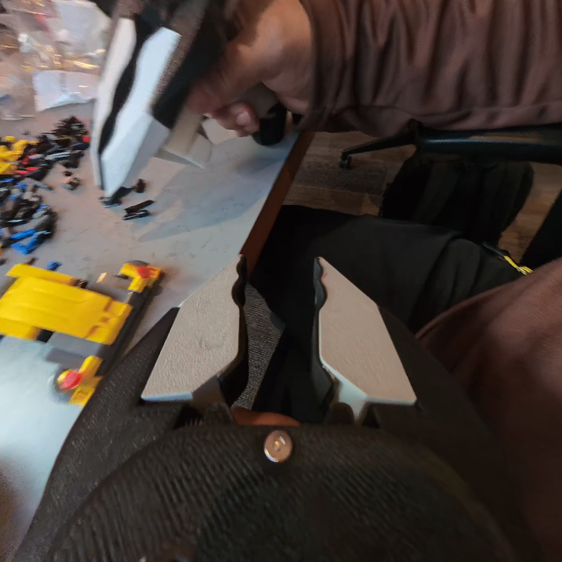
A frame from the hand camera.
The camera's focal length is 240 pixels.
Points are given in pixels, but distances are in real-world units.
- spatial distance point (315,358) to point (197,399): 35 mm
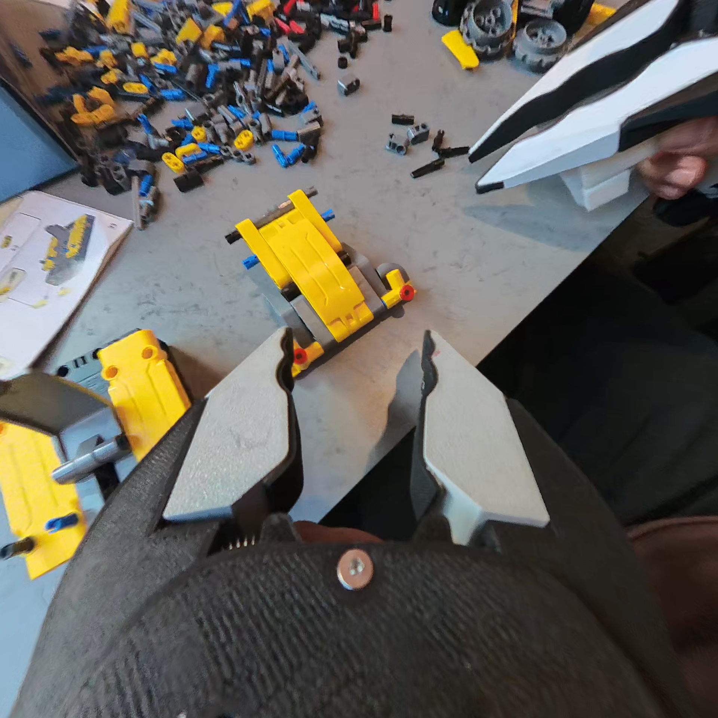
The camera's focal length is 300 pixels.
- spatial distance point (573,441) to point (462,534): 243 mm
